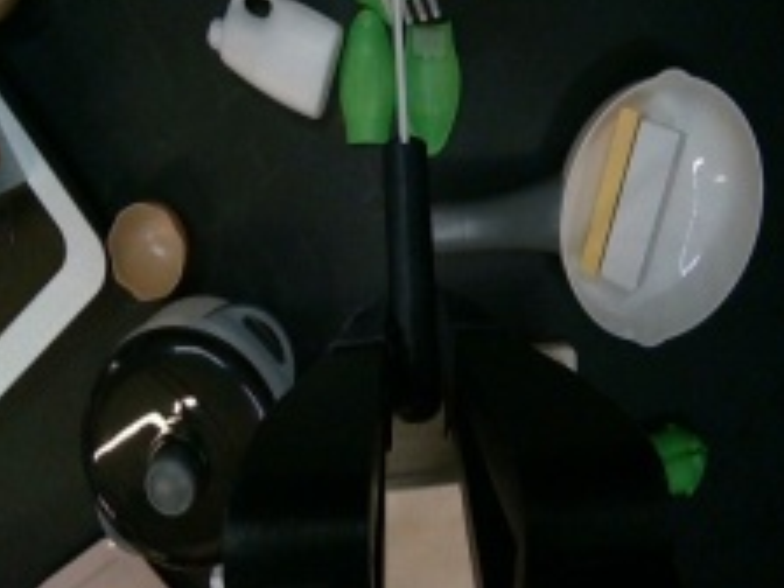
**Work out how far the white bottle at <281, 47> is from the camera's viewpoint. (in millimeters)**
Roughly 289 mm from the viewpoint.

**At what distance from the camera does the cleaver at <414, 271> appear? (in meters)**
That's 0.124 m.

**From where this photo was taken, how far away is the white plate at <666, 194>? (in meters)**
That's 0.307 m.

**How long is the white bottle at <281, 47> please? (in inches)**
Probably 2.5 in.

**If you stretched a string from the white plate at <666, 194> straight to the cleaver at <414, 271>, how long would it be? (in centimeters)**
Roughly 24.0 cm in a straight line.

